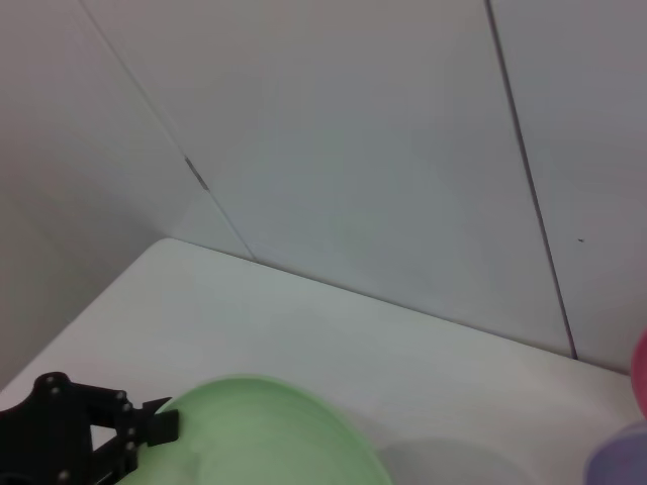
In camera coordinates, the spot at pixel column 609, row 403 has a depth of 18.2 inches.
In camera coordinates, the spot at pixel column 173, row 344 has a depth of 28.1 inches.
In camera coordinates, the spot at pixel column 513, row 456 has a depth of 18.1 inches.
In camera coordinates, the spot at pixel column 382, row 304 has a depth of 24.7 inches.
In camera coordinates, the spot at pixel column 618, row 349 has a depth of 18.0 inches.
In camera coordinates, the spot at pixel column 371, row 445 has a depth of 20.2 inches.
